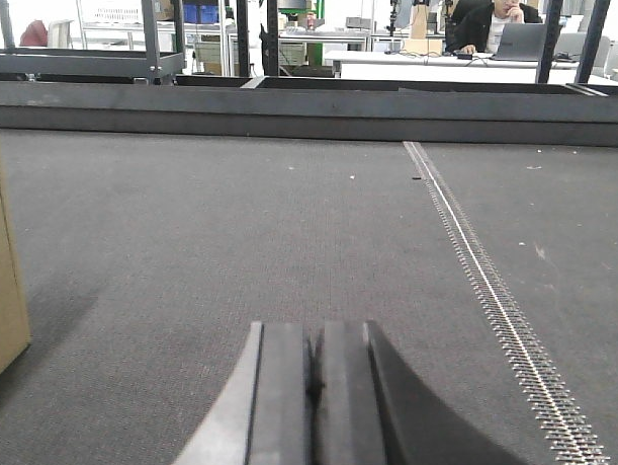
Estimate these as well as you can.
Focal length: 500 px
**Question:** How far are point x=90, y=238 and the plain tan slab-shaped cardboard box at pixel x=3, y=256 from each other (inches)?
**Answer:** 7

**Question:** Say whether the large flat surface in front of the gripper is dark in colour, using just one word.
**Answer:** Yes

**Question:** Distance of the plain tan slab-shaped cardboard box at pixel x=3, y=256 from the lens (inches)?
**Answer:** 13

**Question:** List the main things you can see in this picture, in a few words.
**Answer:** Gripper, dark surface, tan object, metal frame, tables, laptop, seated person

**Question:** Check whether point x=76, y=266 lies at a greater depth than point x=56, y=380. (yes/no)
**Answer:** yes

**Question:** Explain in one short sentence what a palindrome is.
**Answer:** A palindrome is a word or phrase that reads the same forwards and backwards.

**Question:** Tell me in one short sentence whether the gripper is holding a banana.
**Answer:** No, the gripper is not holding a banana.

